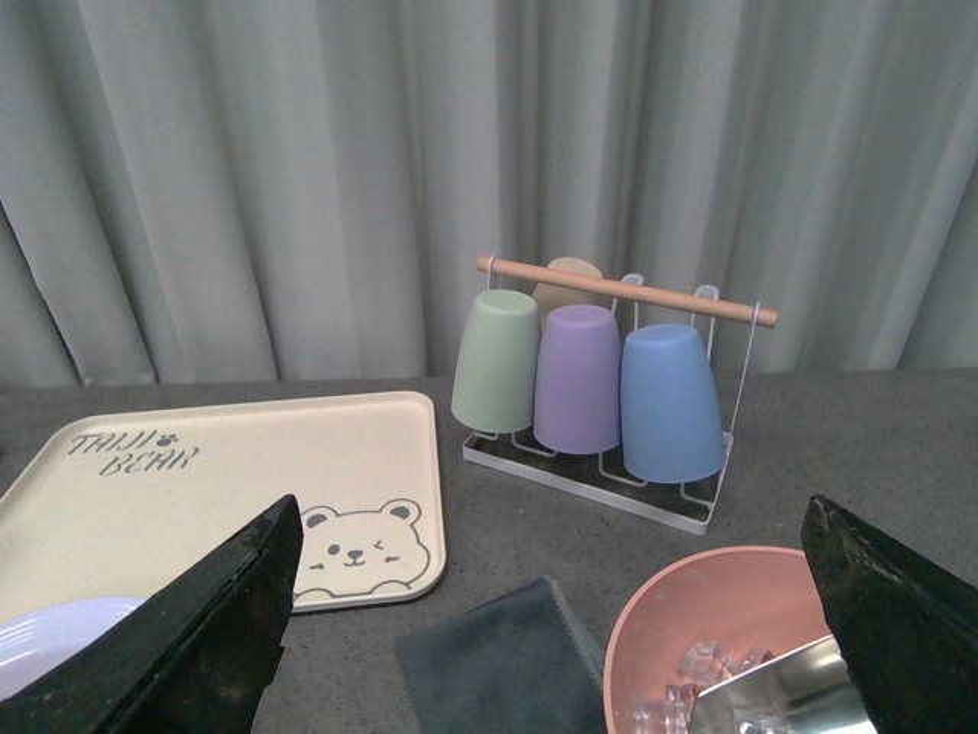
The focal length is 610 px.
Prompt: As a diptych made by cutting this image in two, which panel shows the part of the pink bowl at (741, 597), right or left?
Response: right

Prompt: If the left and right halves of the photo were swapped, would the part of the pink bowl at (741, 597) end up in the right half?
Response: no

